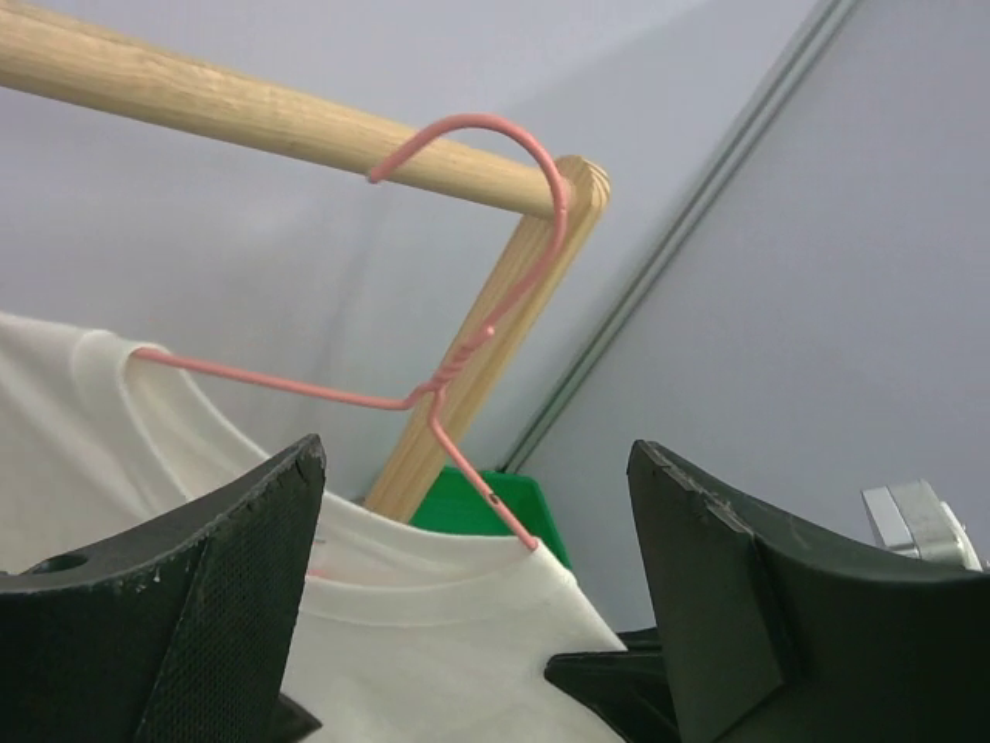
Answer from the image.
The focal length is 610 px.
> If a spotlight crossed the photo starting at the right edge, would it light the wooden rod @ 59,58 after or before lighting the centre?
After
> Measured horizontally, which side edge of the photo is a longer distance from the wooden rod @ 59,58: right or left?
Right
